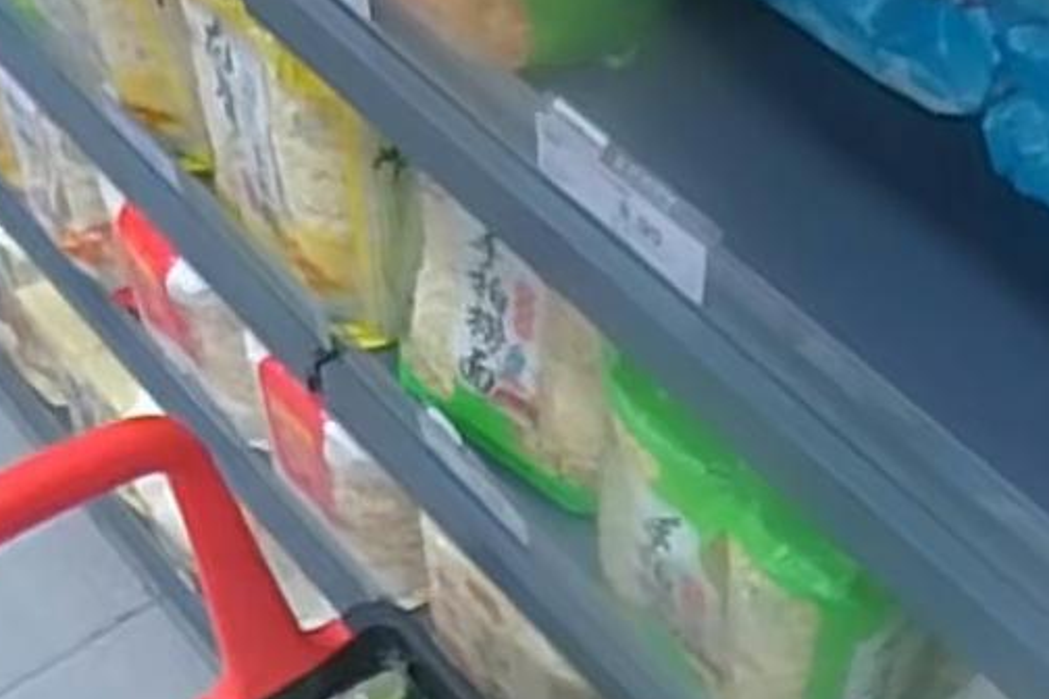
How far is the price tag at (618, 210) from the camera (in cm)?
63.0
